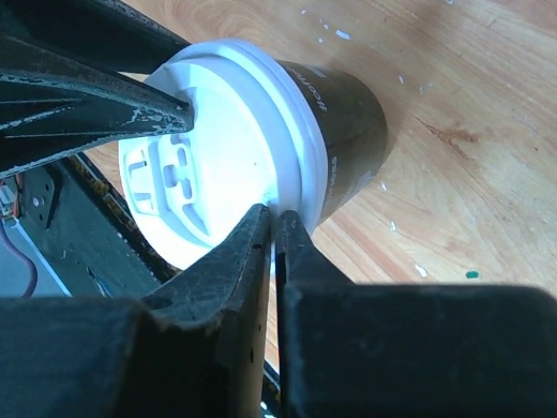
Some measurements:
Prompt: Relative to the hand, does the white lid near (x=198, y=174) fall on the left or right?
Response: left

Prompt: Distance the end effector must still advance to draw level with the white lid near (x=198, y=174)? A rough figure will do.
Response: 0.02 metres

